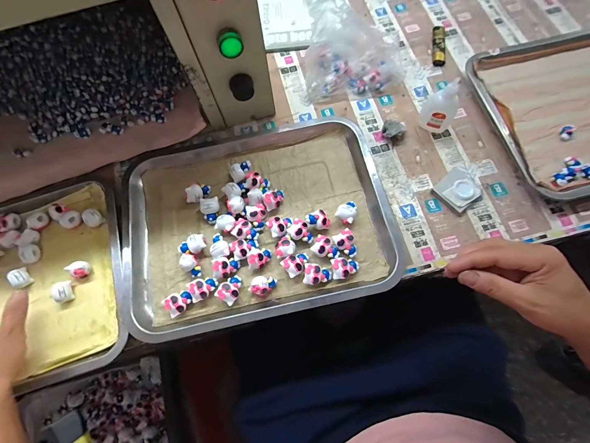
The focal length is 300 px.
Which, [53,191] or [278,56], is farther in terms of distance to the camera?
[278,56]

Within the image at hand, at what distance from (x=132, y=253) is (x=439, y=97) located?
451 millimetres

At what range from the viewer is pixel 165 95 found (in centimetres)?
47.9

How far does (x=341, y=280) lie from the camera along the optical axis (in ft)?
1.259

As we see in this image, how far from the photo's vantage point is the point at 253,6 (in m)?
0.325

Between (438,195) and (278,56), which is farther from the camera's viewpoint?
(278,56)

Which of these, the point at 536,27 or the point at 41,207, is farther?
the point at 536,27

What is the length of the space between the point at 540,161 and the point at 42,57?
0.768 meters

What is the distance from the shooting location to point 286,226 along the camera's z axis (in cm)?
40.3

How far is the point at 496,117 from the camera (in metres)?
0.431

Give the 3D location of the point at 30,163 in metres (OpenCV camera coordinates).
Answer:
(-0.398, -0.087, 0.458)

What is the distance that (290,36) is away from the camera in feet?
1.727

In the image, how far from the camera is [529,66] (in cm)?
47.9

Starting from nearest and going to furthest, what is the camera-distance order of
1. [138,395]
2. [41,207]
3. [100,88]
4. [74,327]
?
[74,327], [41,207], [100,88], [138,395]

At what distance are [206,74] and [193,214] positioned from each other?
0.603 ft

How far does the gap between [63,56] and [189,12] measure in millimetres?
311

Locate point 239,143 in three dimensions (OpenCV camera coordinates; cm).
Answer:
(-8.9, -12.4, 48.5)

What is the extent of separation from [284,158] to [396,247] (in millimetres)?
204

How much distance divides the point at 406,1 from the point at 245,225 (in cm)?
49.5

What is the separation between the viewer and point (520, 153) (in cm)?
40.7

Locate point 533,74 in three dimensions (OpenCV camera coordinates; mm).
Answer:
(380, -234, 485)

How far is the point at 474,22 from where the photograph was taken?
1.665 ft

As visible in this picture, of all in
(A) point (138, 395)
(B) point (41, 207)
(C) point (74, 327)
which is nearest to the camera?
(C) point (74, 327)
